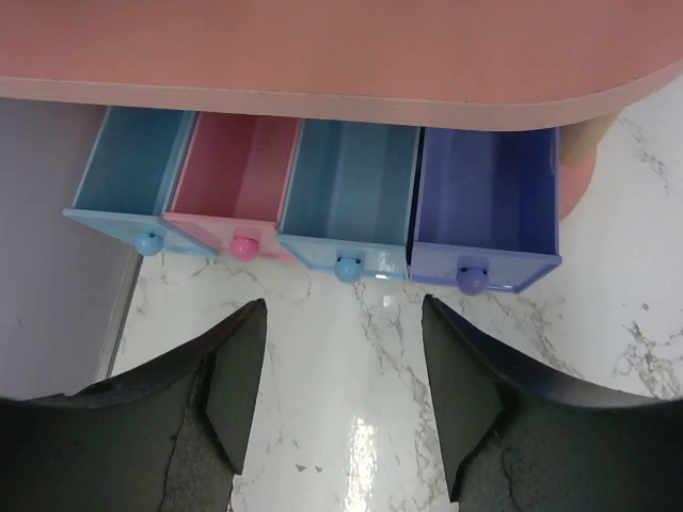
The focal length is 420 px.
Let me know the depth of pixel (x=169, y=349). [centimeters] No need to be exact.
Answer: about 34 cm
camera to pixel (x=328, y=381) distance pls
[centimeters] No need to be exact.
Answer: about 31 cm
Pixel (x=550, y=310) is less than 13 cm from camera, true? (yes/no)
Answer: no
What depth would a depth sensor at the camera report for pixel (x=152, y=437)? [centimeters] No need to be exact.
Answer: about 6 cm
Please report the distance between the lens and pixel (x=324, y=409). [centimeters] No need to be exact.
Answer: about 31 cm
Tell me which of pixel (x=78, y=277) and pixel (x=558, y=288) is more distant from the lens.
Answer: pixel (x=78, y=277)
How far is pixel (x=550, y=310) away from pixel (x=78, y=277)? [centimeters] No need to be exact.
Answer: about 39 cm
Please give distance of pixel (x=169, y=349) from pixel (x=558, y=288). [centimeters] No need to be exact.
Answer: about 31 cm
